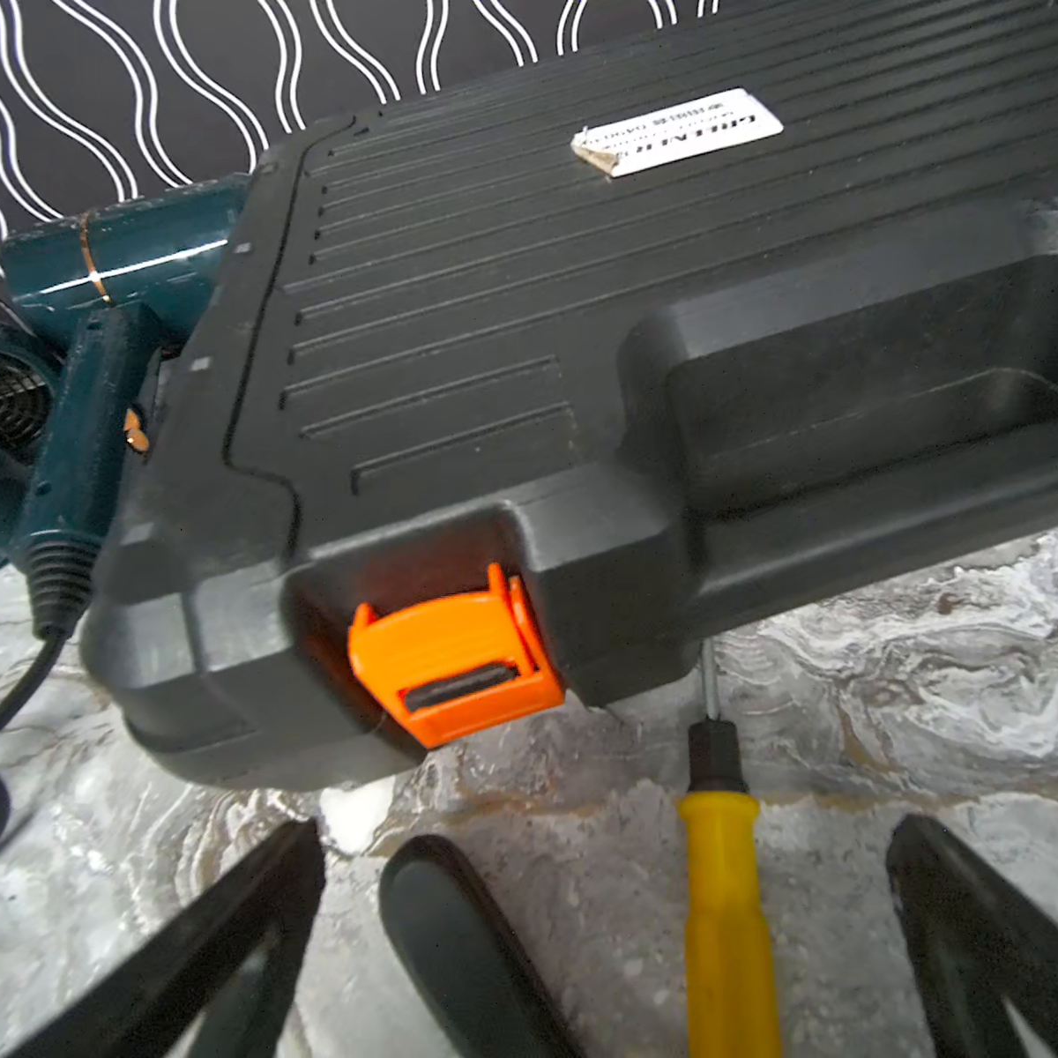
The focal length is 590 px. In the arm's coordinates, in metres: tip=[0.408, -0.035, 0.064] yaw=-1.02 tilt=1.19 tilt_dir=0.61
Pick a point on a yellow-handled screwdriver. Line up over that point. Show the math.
Yellow-handled screwdriver: pixel (729, 949)
Spot straight below the gripper: (647, 921)
Offset right in the image ≈ 0.017 m
Offset up in the image ≈ -0.007 m
Image right, in the arm's axes = (cos(yaw), sin(yaw)) = (cos(-1.02), sin(-1.02)) = (0.523, -0.852)
Image up, in the arm's axes = (-sin(yaw), cos(yaw)) = (0.852, 0.523)
Move = offset right · image right + offset up · image up = 0.017 · (0.523, -0.852) + (-0.007) · (0.852, 0.523) = (0.003, -0.018) m
Target = tip + move = (0.408, -0.035) + (0.003, -0.018) = (0.411, -0.053) m
Length of the move = √(0.003² + (-0.018)²) = 0.018 m
Lined up before the move (within 0.02 m)? 0.018 < 0.02, so yes
